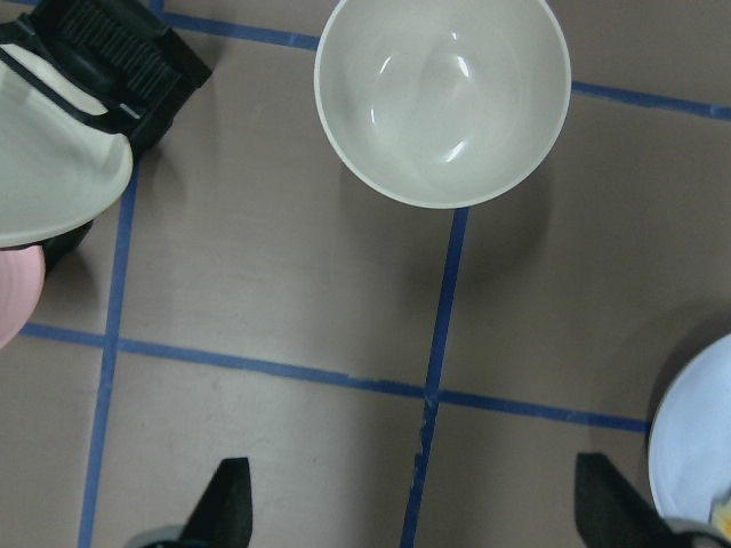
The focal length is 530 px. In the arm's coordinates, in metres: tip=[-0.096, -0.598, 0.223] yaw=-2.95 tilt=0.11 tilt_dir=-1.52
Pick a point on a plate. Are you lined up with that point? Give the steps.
Plate: at (689, 457)
Where the gripper would land: (383, 353)
Error right in the image ≈ 0.228 m
Error up in the image ≈ -0.082 m
Image right, in the arm's axes = (cos(yaw), sin(yaw)) = (cos(-2.95), sin(-2.95)) = (-0.982, -0.190)
Image up, in the arm's axes = (-sin(yaw), cos(yaw)) = (0.190, -0.982)
Move = error right × image right + error up × image up = 0.228 × (-0.982, -0.190) + (-0.082) × (0.190, -0.982) = (-0.239, 0.037) m
New position = tip + move = (-0.096, -0.598) + (-0.239, 0.037) = (-0.335, -0.561) m
Distance to move = √((-0.239)² + 0.037²) = 0.242 m
Lined up (within 0.02 m)? 0.242 ≥ 0.02, so no
